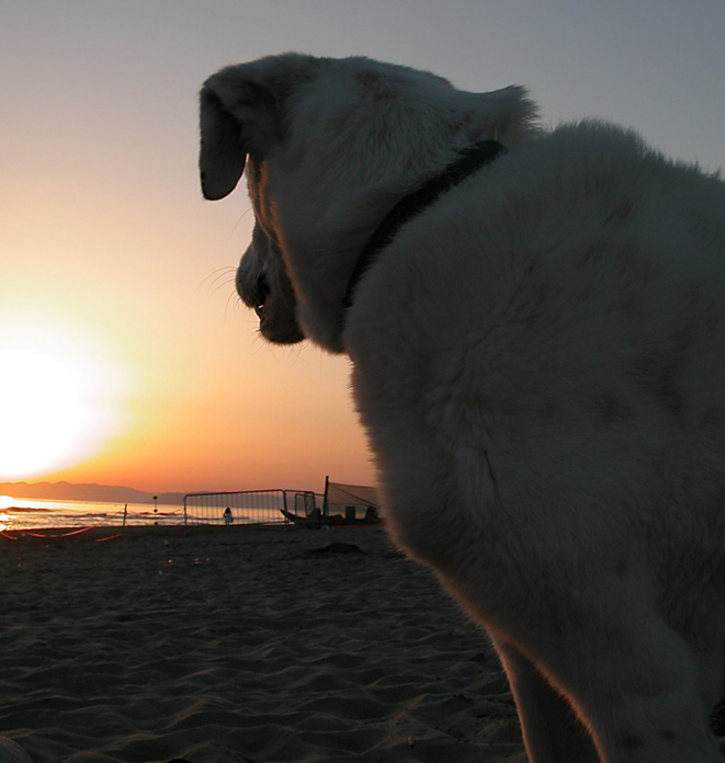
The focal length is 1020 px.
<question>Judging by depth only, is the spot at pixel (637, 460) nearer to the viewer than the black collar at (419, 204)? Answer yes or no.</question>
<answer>Yes</answer>
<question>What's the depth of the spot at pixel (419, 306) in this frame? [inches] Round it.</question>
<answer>Approximately 29 in.</answer>
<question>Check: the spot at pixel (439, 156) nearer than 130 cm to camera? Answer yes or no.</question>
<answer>Yes</answer>
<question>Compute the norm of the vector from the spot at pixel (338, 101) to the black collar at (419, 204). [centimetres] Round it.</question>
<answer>Roughly 13 cm in a straight line.</answer>
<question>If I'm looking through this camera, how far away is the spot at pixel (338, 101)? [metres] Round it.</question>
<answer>I'd estimate 0.84 m.</answer>
